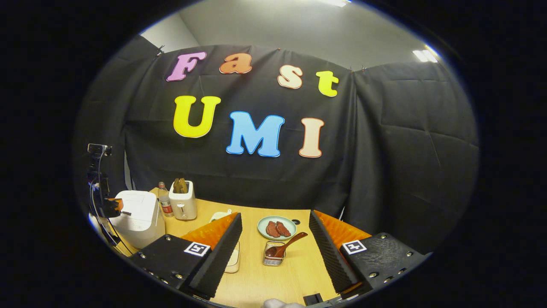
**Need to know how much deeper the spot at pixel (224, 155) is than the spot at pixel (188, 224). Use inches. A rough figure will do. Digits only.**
12

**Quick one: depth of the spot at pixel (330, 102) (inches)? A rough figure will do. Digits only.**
36

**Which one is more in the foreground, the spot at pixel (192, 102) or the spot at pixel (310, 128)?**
spot at pixel (192, 102)

